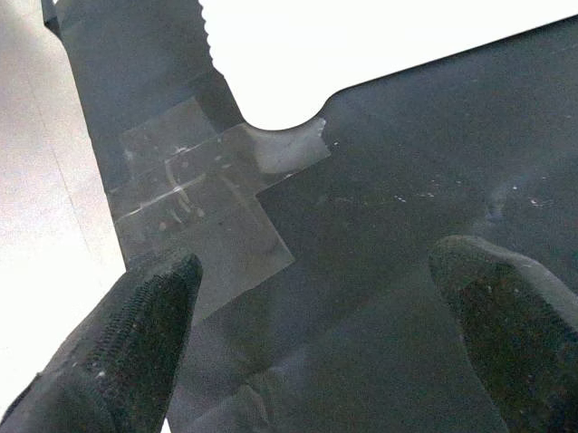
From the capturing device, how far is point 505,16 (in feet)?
0.701

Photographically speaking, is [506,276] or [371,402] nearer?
[506,276]

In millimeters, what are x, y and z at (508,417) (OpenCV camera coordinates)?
(43, 39, 72)

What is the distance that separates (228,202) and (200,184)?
0.024 metres

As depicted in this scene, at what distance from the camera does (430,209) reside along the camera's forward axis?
0.611ft

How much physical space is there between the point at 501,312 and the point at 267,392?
0.380 ft

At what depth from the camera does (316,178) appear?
8.17 inches

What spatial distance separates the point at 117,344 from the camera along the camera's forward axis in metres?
0.062

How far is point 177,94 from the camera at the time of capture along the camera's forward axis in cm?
25.7

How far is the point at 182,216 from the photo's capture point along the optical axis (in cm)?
21.3

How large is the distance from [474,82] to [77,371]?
0.231 m

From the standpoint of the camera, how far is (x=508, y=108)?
0.658 feet

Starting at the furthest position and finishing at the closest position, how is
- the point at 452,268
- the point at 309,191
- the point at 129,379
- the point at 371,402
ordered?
the point at 309,191 → the point at 371,402 → the point at 452,268 → the point at 129,379

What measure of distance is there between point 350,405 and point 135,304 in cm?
11.2

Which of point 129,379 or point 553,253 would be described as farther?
point 553,253

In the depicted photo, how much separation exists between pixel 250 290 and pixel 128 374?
0.396ft

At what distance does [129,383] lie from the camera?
6.3 centimetres

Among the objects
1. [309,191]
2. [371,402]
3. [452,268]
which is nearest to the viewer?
[452,268]

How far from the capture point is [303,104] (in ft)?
0.757

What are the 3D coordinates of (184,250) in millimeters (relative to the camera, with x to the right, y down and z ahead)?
(-28, 9, 100)

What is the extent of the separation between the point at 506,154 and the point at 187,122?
0.191m

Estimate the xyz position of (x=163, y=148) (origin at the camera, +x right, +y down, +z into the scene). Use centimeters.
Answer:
(-8.1, -4.4, 24.1)

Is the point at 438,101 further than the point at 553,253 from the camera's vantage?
Yes
